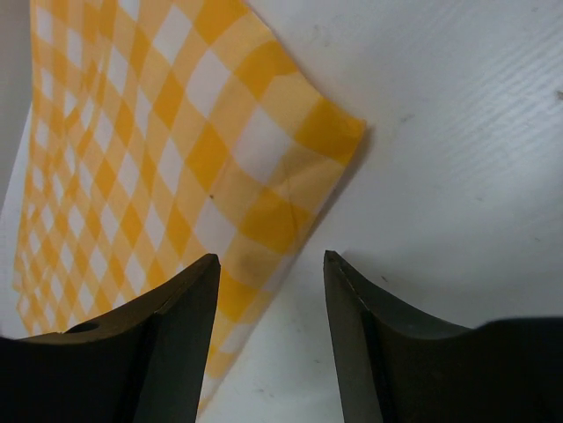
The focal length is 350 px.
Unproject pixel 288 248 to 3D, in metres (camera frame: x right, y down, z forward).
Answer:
(0.003, 0.017, 0.167)

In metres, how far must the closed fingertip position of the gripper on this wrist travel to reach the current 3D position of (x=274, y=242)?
0.018

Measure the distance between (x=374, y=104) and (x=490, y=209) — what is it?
0.057 meters

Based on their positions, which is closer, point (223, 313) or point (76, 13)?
point (223, 313)

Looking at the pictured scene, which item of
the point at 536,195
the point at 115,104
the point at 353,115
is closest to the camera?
the point at 536,195

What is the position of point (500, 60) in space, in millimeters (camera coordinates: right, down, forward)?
(71, -50, 111)

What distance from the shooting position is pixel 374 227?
0.146 metres

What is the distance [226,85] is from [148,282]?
156mm

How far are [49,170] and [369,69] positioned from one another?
344 millimetres

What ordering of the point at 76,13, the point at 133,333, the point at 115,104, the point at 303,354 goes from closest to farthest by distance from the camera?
the point at 133,333
the point at 303,354
the point at 115,104
the point at 76,13

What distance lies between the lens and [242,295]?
0.605 ft

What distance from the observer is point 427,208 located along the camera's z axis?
0.130 meters

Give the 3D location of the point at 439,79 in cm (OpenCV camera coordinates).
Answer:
(5.5, -4.7, 12.1)

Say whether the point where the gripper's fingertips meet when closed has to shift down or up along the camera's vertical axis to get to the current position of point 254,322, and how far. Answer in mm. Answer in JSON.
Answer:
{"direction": "down", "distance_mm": 42}

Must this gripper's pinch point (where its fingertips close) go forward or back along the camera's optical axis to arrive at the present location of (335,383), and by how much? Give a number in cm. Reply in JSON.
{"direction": "forward", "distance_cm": 2.0}

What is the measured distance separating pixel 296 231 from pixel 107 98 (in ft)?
0.638

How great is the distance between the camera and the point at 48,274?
1.271 ft

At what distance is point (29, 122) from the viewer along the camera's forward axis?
0.404 meters

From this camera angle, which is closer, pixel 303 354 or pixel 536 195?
pixel 536 195

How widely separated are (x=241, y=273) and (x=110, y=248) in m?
0.160

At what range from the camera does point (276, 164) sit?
0.152m

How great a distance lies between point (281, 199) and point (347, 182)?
0.098ft

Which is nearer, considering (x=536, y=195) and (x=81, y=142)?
(x=536, y=195)

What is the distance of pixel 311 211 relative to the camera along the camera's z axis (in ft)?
0.501

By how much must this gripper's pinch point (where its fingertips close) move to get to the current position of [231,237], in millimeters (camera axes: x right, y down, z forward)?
(-21, -7, 32)

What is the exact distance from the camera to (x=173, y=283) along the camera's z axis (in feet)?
0.349

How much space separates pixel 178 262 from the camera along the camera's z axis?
21.8 centimetres
